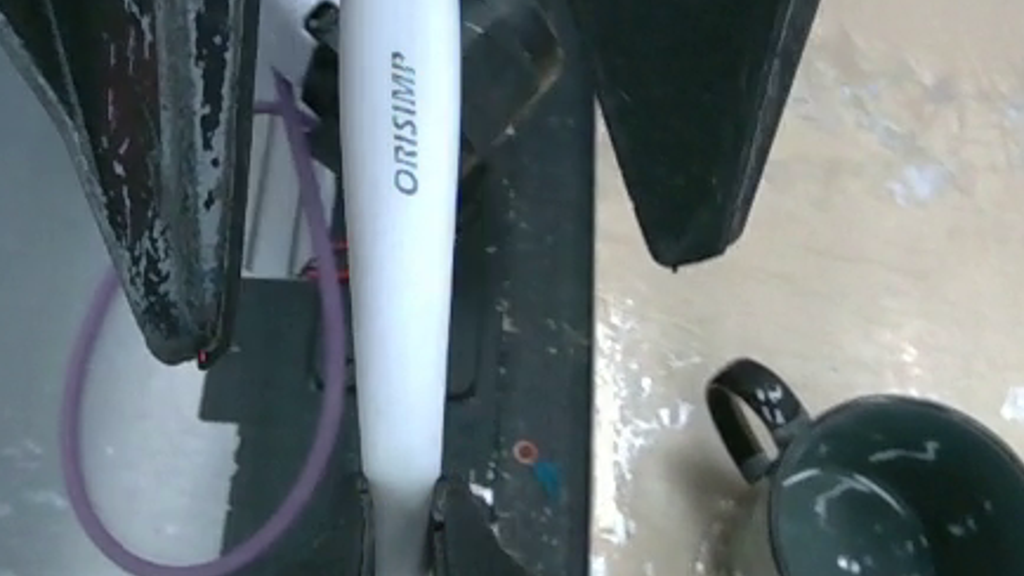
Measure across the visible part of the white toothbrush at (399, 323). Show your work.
Actual size ≈ 1.2 cm
Edges: (355, 323), (447, 323)
Apparent size = 447 − 355 = 92 px
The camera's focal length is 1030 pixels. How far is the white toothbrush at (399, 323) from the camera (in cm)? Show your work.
Depth = focal length × actual size ÷ apparent size = 1030 × 1.2 ÷ 92 = 13.4 cm
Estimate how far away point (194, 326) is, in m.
0.103
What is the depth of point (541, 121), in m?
0.502
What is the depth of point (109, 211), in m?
0.109
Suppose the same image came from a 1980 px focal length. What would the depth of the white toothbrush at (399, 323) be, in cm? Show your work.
Depth = focal length × actual size ÷ apparent size = 1980 × 1.2 ÷ 92 = 25.8 cm
